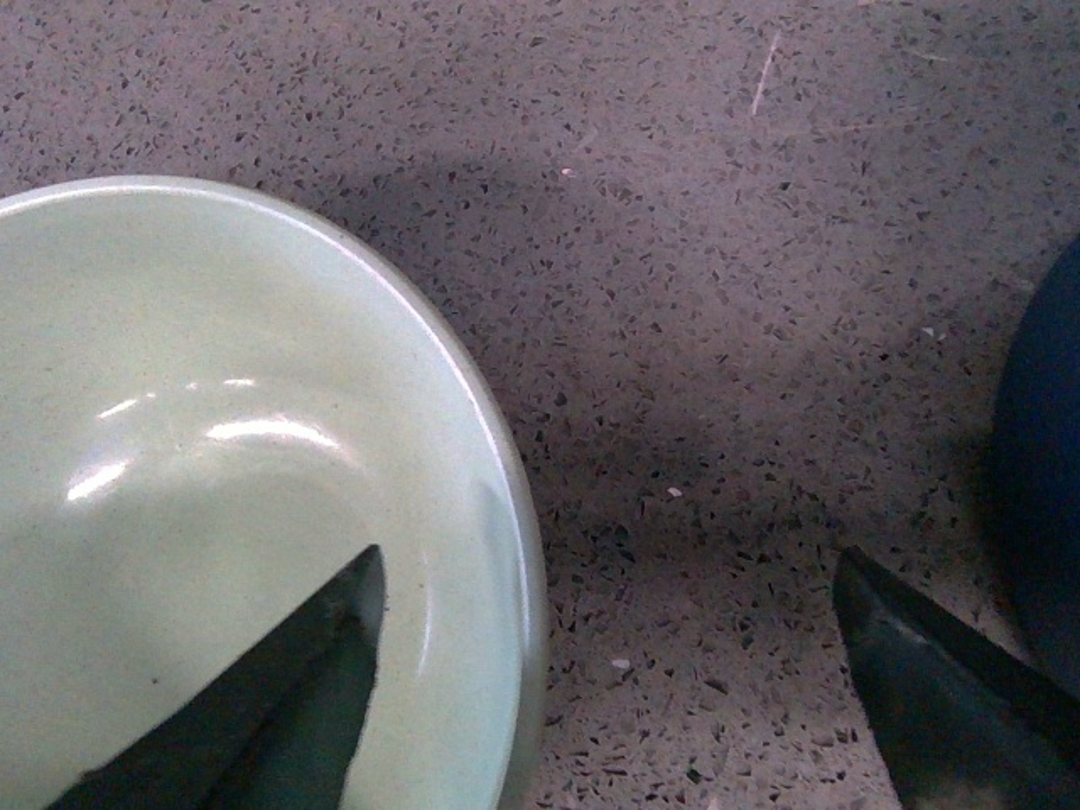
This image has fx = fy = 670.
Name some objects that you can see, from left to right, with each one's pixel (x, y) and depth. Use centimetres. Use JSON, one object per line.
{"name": "white bowl", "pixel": [215, 397], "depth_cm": 13.4}
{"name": "dark blue bowl", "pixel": [1035, 454], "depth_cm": 11.8}

